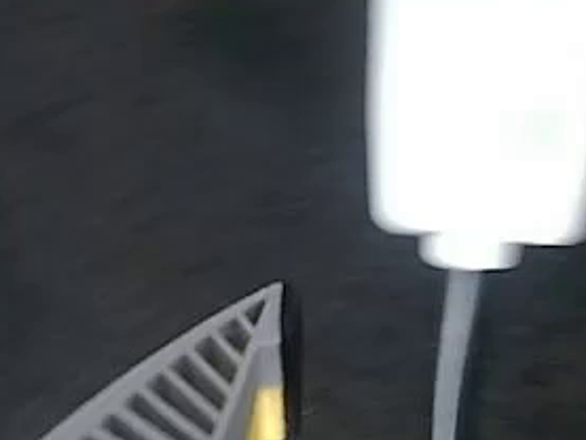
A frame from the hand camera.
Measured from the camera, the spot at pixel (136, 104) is 15.2 centimetres away.
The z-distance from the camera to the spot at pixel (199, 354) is 11.8 centimetres.
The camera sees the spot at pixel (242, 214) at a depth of 15.7 centimetres.
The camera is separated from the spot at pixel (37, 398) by 17.5 centimetres.
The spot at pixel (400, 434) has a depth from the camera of 17.0 centimetres.
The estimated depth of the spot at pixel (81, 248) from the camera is 16.3 centimetres.
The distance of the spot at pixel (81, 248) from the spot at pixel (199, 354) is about 5.3 centimetres.
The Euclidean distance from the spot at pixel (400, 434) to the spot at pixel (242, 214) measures 4.9 centimetres.
